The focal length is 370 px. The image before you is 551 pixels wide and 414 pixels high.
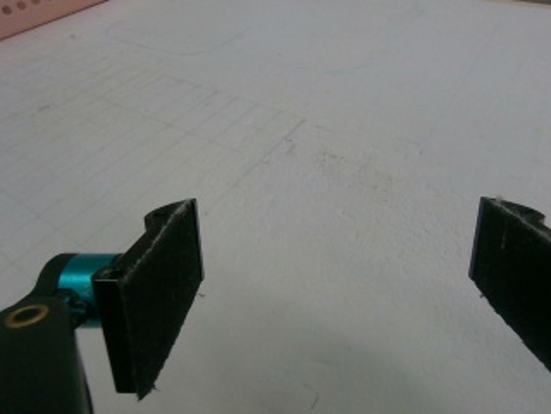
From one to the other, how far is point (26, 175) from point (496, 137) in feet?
0.924

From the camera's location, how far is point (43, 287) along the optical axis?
76 mm

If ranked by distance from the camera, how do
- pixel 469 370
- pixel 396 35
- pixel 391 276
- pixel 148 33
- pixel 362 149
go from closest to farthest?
pixel 469 370 < pixel 391 276 < pixel 362 149 < pixel 396 35 < pixel 148 33

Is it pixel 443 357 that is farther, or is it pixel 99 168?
pixel 99 168

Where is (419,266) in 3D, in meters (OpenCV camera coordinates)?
(0.063, 0.026, 0.160)

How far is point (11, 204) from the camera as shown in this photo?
21.3 centimetres

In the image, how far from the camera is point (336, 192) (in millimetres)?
195

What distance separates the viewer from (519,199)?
0.588ft

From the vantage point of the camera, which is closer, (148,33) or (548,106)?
(548,106)

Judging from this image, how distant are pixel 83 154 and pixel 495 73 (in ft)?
0.940

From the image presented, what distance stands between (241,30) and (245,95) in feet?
0.405

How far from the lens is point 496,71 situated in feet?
0.858

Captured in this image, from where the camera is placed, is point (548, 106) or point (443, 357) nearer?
point (443, 357)

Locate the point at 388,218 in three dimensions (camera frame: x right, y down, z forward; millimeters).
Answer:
(55, 5, 180)

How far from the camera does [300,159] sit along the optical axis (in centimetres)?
21.5

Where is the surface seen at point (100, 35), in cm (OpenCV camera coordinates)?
(-17.8, -17.5, 39.1)

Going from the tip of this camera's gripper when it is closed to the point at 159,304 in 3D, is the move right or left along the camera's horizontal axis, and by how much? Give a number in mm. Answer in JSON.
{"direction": "left", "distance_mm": 39}

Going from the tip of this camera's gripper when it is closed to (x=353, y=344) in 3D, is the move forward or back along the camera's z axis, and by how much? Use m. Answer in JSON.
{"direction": "forward", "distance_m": 0.027}

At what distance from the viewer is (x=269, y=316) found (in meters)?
0.150

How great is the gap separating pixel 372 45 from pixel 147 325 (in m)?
0.298

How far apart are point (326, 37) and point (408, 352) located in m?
0.278

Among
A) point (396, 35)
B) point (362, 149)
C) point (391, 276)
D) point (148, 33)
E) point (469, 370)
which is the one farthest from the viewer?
point (148, 33)

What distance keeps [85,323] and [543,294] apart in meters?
0.091

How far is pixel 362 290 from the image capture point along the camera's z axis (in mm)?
154

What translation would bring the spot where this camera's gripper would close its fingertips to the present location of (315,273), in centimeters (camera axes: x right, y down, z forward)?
(0.2, 2.0, 5.1)

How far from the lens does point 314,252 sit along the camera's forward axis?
0.559 feet

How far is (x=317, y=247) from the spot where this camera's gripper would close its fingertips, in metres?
0.062
